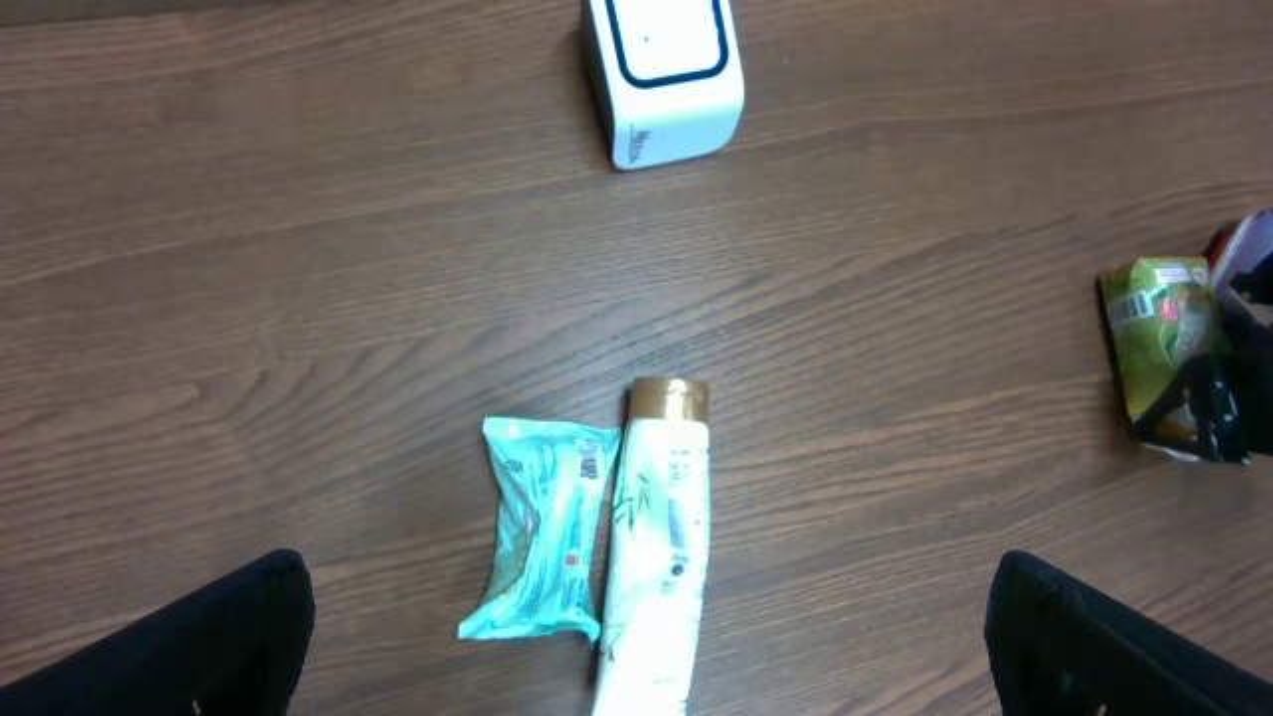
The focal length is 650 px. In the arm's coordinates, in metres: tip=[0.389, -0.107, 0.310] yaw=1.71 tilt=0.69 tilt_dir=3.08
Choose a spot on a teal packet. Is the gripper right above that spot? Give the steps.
Teal packet: pixel (549, 456)
Where the gripper would land: (555, 527)
Gap right in the image: about -0.004 m
Gap up in the image: about 0.041 m
Image right, in the arm's axes = (cos(yaw), sin(yaw)) = (cos(1.71), sin(1.71)) = (-0.139, 0.990)
Image up, in the arm's axes = (-sin(yaw), cos(yaw)) = (-0.990, -0.139)
Move = gap right * image right + gap up * image up = -0.004 * (-0.139, 0.990) + 0.041 * (-0.990, -0.139) = (-0.040, -0.010) m
Goal = tip + move = (0.389, -0.107) + (-0.040, -0.010) = (0.349, -0.117) m
Distance to move = sqrt((-0.040)^2 + (-0.010)^2) = 0.041 m
Lined up (within 0.02 m)? 0.041 >= 0.02, so no
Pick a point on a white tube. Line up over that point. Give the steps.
White tube: pixel (661, 490)
Where the gripper would land: (555, 527)
Gap right in the image: about 0.059 m
Gap up in the image: about 0.022 m
Image right, in the arm's axes = (cos(yaw), sin(yaw)) = (cos(1.71), sin(1.71)) = (-0.139, 0.990)
Image up, in the arm's axes = (-sin(yaw), cos(yaw)) = (-0.990, -0.139)
Move = gap right * image right + gap up * image up = 0.059 * (-0.139, 0.990) + 0.022 * (-0.990, -0.139) = (-0.030, 0.055) m
Goal = tip + move = (0.389, -0.107) + (-0.030, 0.055) = (0.359, -0.052) m
Distance to move = sqrt((-0.030)^2 + 0.055^2) = 0.063 m
Already lined up (within 0.02 m)? 0.063 >= 0.02, so no
